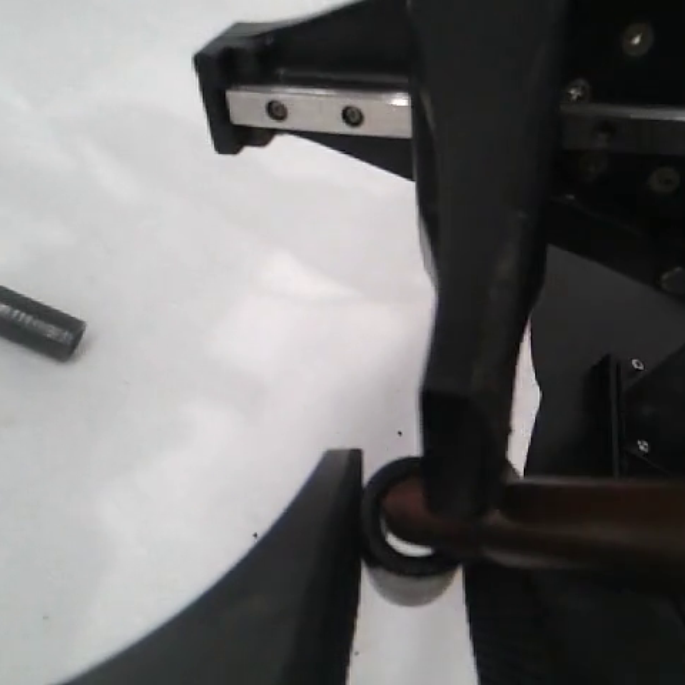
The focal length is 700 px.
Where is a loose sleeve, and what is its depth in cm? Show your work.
Location: (30, 321)
Endpoints: (21, 344), (39, 302)
Apparent size = sqrt((39 - 21)^2 + (344 - 302)^2) = 46 px
Physical size ≈ 1.6 cm
Distance = focal length * physical size / apparent size = 700 * 1.6 / 46 = 24.3 cm
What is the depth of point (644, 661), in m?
0.06
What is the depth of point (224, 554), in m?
0.24
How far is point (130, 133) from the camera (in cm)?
35.3
